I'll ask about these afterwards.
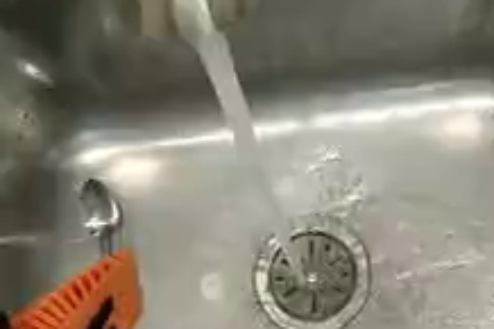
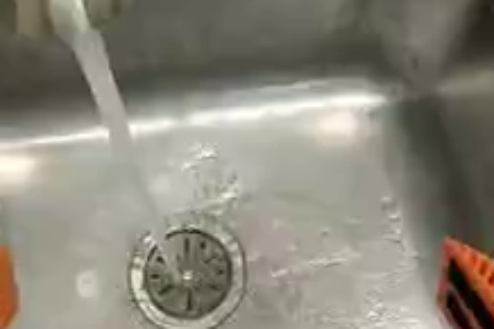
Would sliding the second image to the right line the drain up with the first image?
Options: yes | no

yes

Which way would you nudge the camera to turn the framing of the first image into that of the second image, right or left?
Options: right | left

right

